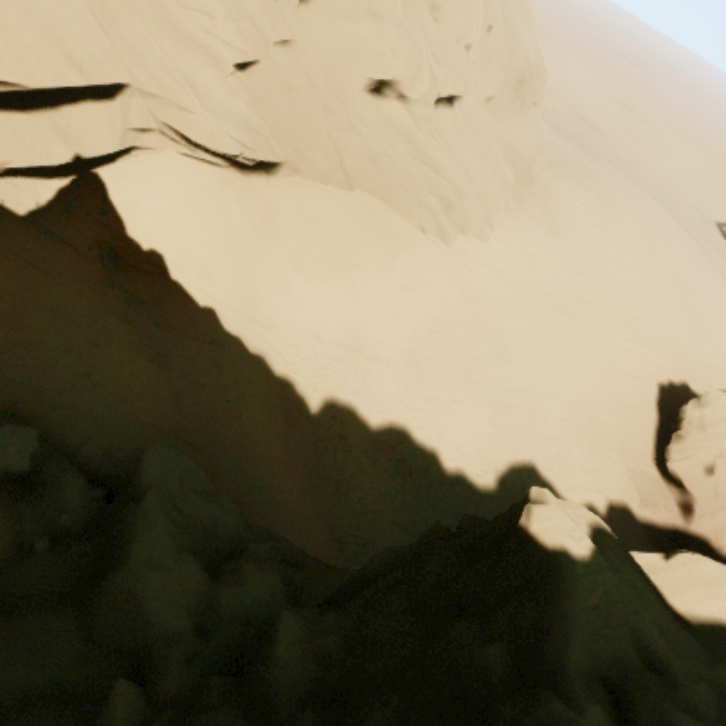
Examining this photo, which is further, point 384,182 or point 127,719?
point 384,182

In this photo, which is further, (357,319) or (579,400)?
(579,400)

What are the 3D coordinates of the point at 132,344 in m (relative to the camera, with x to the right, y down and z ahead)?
(-6.86, -0.61, 16.85)

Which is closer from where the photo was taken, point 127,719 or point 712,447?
point 127,719

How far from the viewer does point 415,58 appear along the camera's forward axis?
74.4ft

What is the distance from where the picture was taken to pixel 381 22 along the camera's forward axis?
21121 millimetres

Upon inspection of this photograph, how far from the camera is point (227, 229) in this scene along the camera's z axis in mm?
20350

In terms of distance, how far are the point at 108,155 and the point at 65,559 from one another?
1227 cm

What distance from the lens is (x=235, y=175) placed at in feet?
66.6

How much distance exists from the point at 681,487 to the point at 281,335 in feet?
70.7

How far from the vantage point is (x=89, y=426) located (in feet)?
47.6

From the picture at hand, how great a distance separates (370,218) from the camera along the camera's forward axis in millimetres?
24534

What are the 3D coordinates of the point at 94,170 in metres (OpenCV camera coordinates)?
(-8.67, -6.24, 17.50)

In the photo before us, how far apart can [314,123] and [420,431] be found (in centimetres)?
1317

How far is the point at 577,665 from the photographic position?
863 cm

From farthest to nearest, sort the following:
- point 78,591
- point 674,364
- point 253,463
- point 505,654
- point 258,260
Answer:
point 674,364, point 258,260, point 253,463, point 78,591, point 505,654

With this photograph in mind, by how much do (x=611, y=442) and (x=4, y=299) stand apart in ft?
89.1

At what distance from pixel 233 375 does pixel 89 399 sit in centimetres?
532

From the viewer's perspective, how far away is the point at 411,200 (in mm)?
25840

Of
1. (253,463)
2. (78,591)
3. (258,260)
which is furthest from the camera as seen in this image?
(258,260)

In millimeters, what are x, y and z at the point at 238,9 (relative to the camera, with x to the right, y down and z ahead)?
(-4174, -11859, 17716)

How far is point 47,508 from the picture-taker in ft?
41.0

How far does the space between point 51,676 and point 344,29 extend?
2149 centimetres
